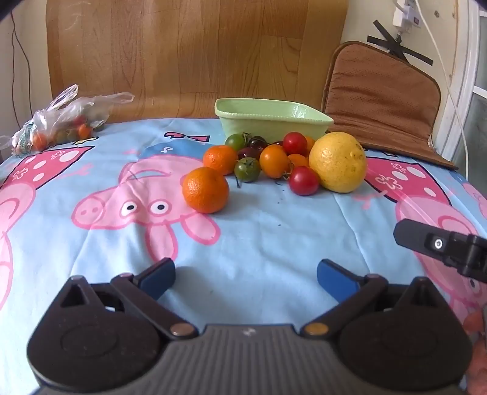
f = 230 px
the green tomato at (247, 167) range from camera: 232 mm.
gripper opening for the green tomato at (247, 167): 27 mm.
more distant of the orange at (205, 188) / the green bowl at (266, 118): The green bowl.
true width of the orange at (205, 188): 39 mm.
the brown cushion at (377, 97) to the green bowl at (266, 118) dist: 381 mm.
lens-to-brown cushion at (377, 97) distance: 448 mm.
